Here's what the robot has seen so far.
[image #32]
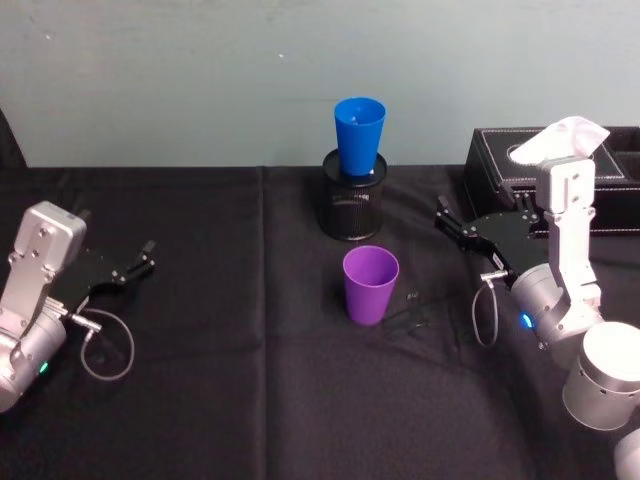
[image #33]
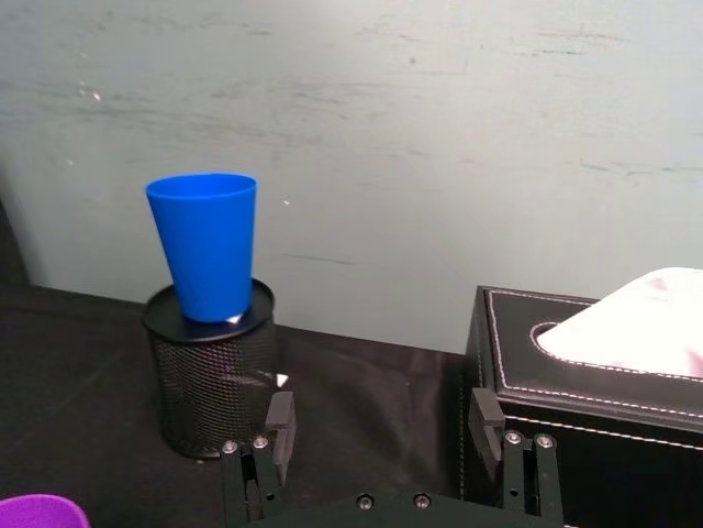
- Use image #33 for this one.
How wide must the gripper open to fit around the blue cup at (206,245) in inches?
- 2 inches
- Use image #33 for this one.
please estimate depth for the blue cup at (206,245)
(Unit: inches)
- 9 inches
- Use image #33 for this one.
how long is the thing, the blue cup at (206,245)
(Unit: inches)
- 4 inches
